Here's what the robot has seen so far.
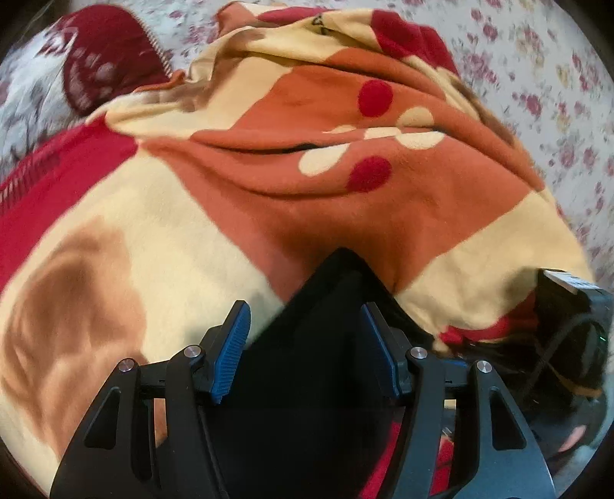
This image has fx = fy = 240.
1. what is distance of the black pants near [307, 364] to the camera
117 mm
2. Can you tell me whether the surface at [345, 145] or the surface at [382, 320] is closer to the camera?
The surface at [382, 320]
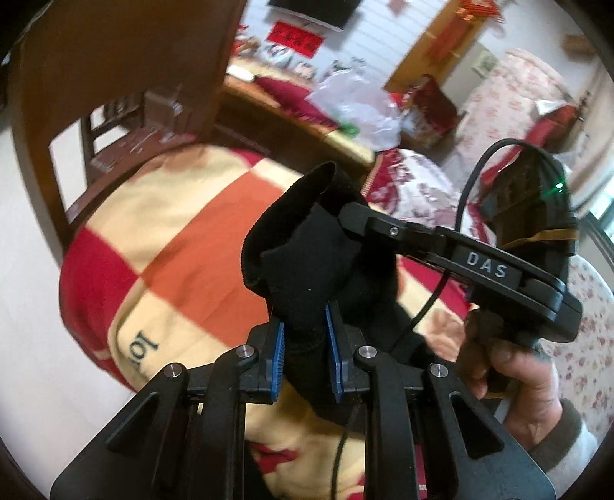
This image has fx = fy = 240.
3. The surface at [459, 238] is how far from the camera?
89 mm
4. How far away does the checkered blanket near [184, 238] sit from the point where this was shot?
245 mm
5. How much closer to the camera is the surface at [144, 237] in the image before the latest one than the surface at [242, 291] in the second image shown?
123 mm
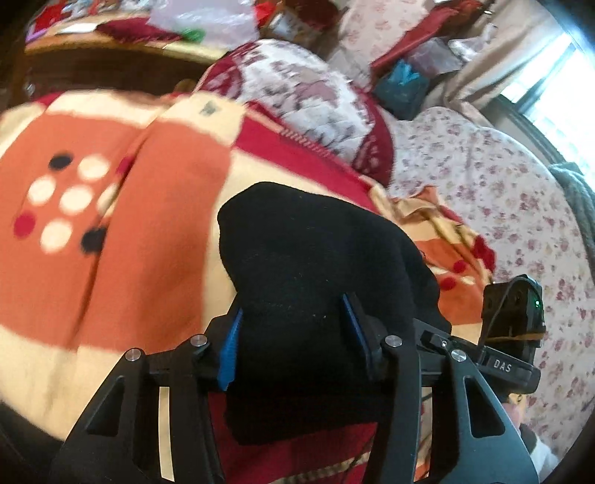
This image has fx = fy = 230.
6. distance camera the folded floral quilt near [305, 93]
418 mm
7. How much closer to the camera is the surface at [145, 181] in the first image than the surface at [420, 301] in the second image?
233 mm
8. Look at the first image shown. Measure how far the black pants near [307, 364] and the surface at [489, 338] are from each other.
172 mm
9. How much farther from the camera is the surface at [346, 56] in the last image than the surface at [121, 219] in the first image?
972 mm
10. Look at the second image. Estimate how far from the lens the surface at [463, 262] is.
89 mm
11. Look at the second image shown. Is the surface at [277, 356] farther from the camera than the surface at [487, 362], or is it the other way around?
The surface at [487, 362]
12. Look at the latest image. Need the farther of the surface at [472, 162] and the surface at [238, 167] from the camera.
The surface at [472, 162]
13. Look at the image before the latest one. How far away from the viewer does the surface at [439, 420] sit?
46 mm
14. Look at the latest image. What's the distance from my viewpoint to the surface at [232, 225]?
146 mm
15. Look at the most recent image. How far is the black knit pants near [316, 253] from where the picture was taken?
135 mm
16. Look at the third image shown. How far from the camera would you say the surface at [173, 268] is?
155 mm
